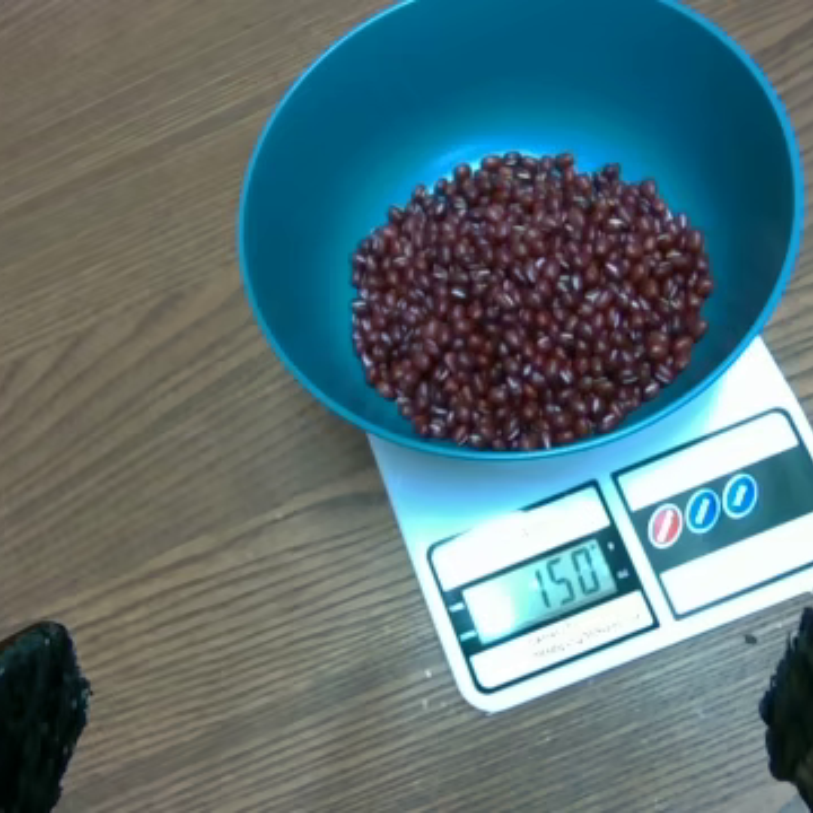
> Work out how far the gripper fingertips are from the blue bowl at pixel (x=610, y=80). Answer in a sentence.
The distance separating the blue bowl at pixel (x=610, y=80) from the fingertips is 9.2 in.
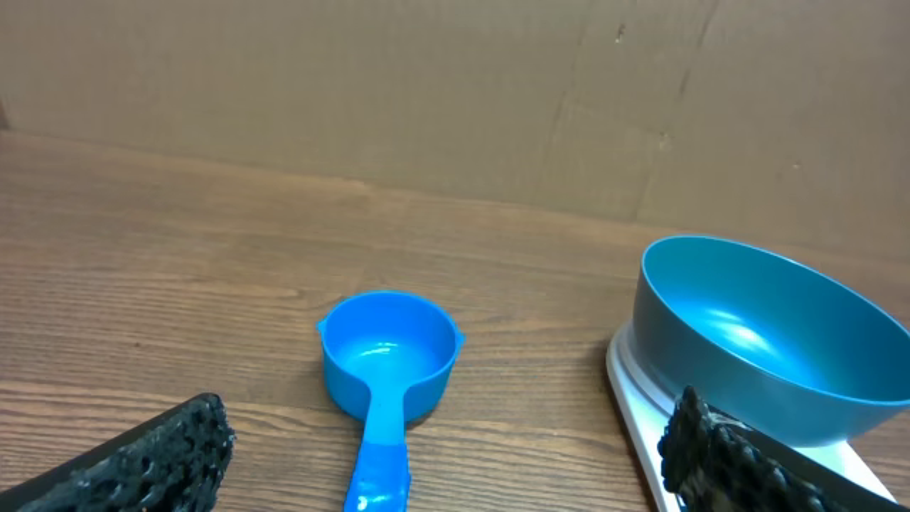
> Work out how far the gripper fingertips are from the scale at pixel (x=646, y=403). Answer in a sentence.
The distance separating the scale at pixel (x=646, y=403) from the fingertips is 10.2 in.
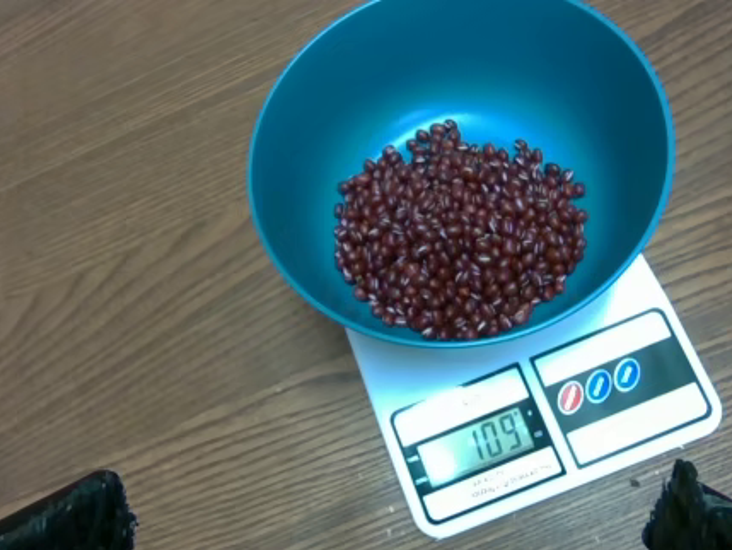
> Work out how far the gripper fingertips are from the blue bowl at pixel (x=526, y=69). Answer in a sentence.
The distance separating the blue bowl at pixel (x=526, y=69) from the fingertips is 9.3 in.
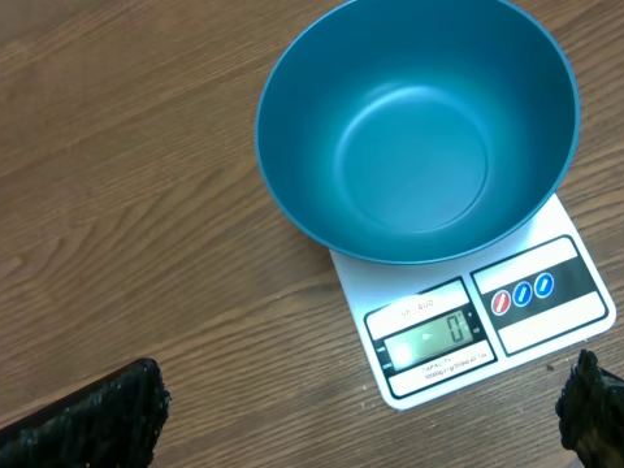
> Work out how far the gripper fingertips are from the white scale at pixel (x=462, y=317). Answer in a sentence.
The distance separating the white scale at pixel (x=462, y=317) from the fingertips is 7.1 in.
